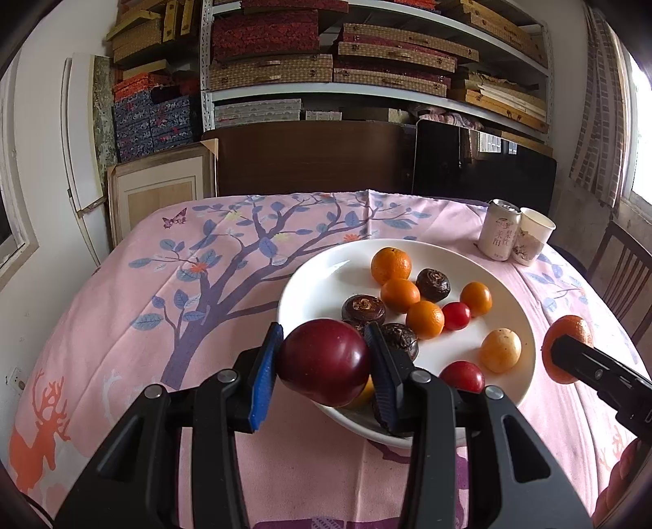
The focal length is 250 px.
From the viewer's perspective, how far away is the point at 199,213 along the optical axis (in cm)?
44.7

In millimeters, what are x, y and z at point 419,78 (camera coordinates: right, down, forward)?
(432, -844, 820)

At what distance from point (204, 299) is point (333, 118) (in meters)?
1.01

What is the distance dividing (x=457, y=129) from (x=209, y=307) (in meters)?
1.12

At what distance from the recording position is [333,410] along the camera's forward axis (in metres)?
0.14

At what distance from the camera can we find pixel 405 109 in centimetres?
102.9

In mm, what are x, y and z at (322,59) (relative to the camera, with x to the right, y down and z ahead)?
(-3, -862, 770)

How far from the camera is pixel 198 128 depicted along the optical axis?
3.139 feet

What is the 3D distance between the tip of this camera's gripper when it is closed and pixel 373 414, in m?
0.08

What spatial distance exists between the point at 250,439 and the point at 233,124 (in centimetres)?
116.4

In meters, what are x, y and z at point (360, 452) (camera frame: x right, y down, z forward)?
(0.027, 0.131, 0.141)

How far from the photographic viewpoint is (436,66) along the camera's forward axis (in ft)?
2.45

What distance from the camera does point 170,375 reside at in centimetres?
18.2

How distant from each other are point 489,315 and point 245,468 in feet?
0.91

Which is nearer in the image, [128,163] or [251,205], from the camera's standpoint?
[251,205]

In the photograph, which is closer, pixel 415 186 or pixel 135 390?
pixel 135 390

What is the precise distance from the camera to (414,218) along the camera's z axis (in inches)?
17.43

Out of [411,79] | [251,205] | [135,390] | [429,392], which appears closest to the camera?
[429,392]

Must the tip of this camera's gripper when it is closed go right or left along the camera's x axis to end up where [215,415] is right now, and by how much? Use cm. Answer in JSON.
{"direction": "left", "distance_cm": 3.1}

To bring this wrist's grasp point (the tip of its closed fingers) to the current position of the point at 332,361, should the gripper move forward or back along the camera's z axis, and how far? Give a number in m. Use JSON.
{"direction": "back", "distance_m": 0.038}

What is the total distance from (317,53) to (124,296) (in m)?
1.08

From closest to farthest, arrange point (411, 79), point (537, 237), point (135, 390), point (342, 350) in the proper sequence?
point (342, 350), point (135, 390), point (537, 237), point (411, 79)

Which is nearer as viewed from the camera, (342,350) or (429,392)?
(429,392)

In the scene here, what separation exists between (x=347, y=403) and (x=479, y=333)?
0.20 meters

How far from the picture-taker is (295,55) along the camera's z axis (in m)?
0.74

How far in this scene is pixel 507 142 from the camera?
0.86m

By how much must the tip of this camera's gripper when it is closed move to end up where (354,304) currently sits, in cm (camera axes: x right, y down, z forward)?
(2.9, -0.1, 9.7)
